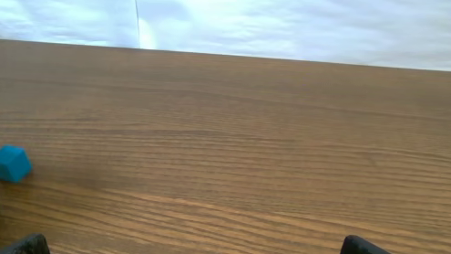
**Question:** Dragging the blue cube seen at <9, 163> to the left in the image: toward the centre or away from the centre?
**Answer:** away from the centre

**Question:** Hand placement for shoving the blue cube seen at <9, 163> away from the gripper: right or left side of it, from the camera's view?
**Answer:** right

